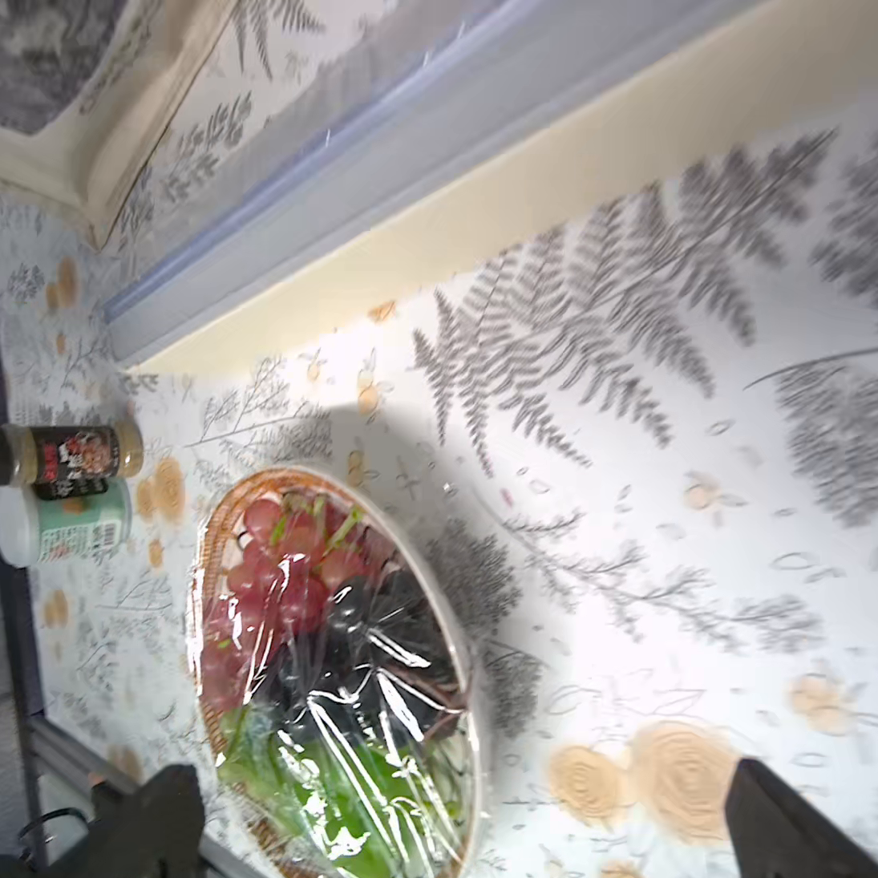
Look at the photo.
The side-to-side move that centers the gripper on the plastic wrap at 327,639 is 2.2 inches left.
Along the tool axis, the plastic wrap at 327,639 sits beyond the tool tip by 4.5 inches.
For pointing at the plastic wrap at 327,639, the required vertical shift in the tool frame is down.
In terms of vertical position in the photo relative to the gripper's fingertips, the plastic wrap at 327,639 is further up.
